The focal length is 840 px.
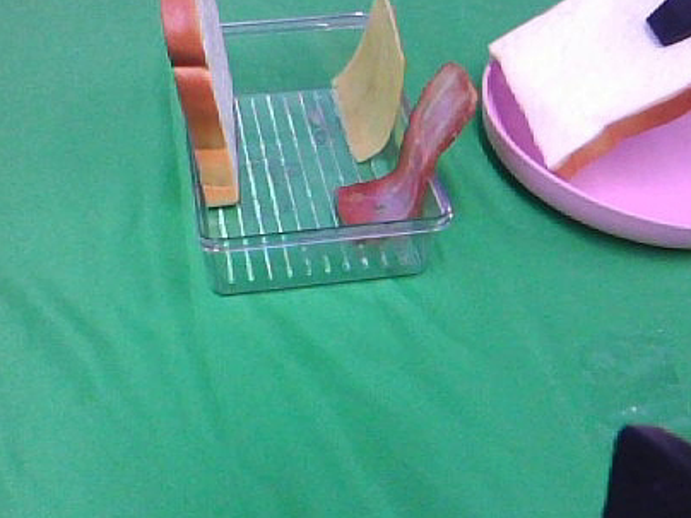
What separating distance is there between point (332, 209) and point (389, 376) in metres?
0.120

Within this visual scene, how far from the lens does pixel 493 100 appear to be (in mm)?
562

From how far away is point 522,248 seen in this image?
0.502 m

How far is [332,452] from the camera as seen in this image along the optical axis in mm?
403

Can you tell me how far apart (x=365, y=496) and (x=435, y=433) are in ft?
0.163

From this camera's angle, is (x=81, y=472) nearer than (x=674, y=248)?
Yes

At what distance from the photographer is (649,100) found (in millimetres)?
493

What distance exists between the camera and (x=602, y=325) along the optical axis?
46.9 cm

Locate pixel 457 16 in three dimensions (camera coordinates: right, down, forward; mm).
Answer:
(84, -184, 654)

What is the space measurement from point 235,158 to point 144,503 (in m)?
0.209

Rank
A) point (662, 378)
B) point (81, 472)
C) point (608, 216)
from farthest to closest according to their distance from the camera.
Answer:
point (608, 216), point (662, 378), point (81, 472)

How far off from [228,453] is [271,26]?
28.8 centimetres

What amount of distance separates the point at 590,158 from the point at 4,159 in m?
0.358

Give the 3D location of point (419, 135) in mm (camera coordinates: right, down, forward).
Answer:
(41, -68, 474)

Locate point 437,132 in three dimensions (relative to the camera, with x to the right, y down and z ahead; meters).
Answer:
(0.048, -0.068, 0.459)

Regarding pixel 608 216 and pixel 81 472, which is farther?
pixel 608 216

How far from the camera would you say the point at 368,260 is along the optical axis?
1.566 ft

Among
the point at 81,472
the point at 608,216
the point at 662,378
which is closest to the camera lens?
the point at 81,472

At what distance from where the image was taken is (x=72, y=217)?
0.488m

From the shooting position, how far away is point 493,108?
21.87 inches

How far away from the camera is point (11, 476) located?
0.379m

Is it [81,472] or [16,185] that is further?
[16,185]

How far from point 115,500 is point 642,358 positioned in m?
0.277
